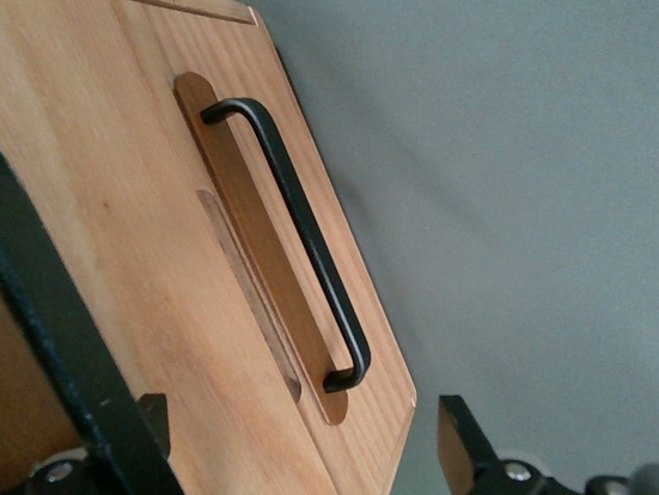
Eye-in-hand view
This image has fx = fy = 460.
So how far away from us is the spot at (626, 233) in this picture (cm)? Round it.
31 cm from the camera.
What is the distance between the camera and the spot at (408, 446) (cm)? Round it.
Somewhere near 42 cm.
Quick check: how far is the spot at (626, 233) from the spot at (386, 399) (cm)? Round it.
About 20 cm apart.
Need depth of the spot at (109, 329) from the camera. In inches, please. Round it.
The depth is 5 in.
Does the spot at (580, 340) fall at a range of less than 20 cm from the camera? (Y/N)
N
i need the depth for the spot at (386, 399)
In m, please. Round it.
Estimated at 0.33 m.
